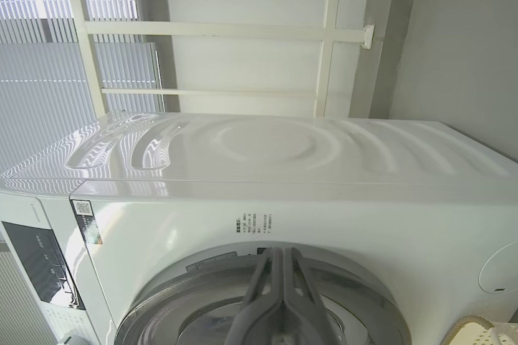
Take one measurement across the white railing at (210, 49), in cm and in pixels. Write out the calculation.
True span ≈ 78.9 cm
Edges: (80, 49), (332, 49)
Span in pixels = 332 − 80 = 252 px
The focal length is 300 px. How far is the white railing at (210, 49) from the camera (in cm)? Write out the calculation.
Depth = focal length × true span ÷ span in pixels = 300 × 78.9 ÷ 252 = 93.9 cm
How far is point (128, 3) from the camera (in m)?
0.932
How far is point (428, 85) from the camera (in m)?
0.804
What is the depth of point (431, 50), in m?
0.790
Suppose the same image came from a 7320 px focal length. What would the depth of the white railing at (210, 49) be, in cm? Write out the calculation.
Depth = focal length × true span ÷ span in pixels = 7320 × 78.9 ÷ 252 = 2291.9 cm
